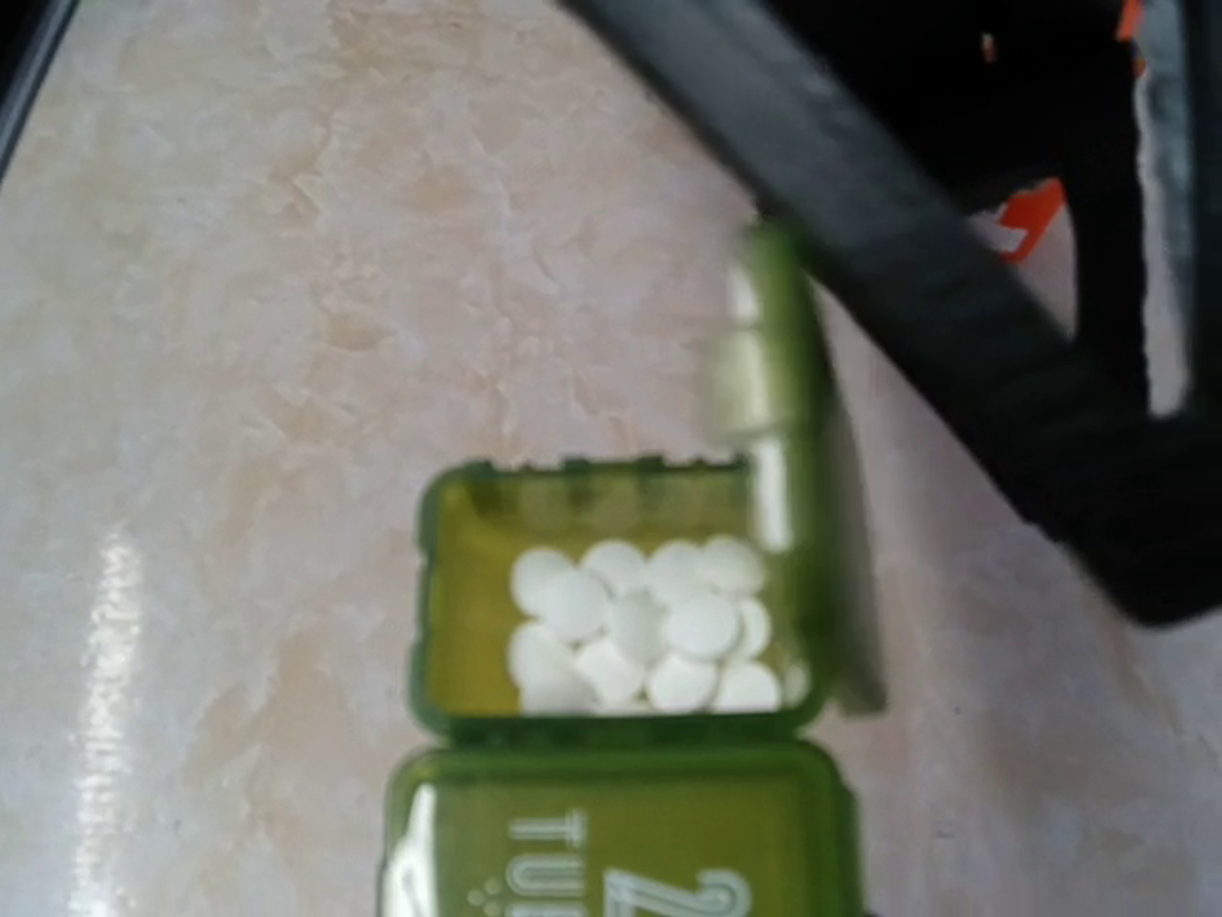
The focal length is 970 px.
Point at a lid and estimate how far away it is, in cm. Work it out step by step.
Position in the image: (711, 831)
Endpoints: (388, 829), (854, 829)
Size in the image = 854 - 388 = 466 px
Actual size ≈ 3.9 cm
Distance = focal length × actual size / size in the image = 970 × 3.9 / 466 = 8.1 cm
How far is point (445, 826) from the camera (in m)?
0.08
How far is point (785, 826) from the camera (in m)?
0.07
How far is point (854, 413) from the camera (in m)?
0.32
